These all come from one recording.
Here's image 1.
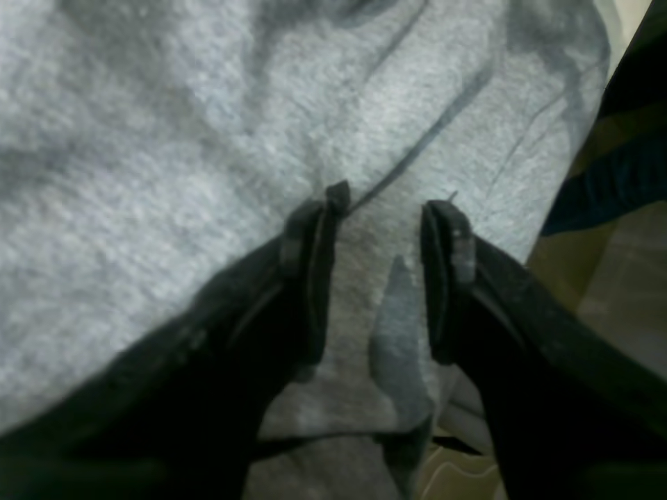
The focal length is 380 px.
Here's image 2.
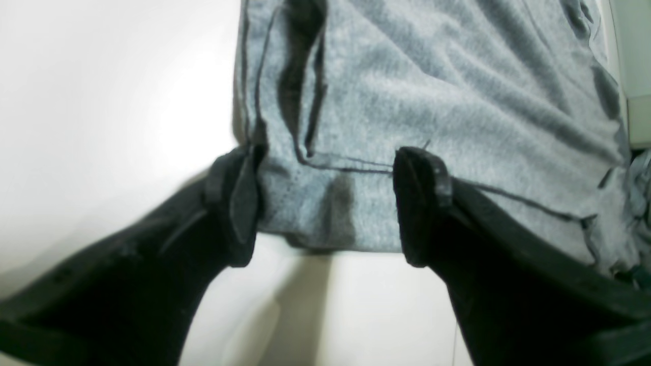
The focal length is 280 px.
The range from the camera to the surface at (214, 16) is 11.3 centimetres.
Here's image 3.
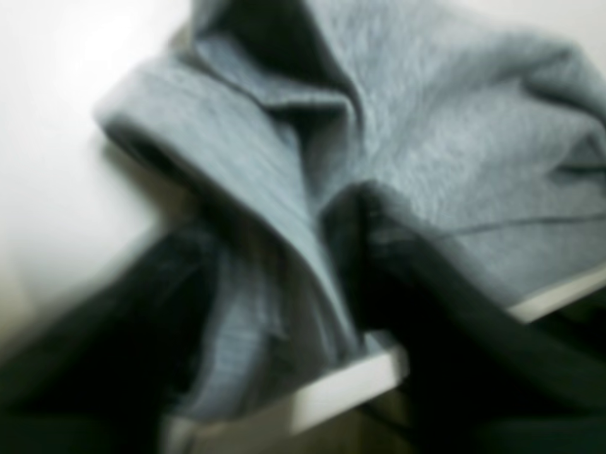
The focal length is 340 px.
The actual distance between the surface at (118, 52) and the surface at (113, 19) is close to 0.8 centimetres.
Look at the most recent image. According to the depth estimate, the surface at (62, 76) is 8.4 centimetres from the camera.
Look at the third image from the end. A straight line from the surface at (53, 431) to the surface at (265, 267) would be 4.3 centimetres long.
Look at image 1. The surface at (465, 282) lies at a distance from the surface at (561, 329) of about 2.0 centimetres.
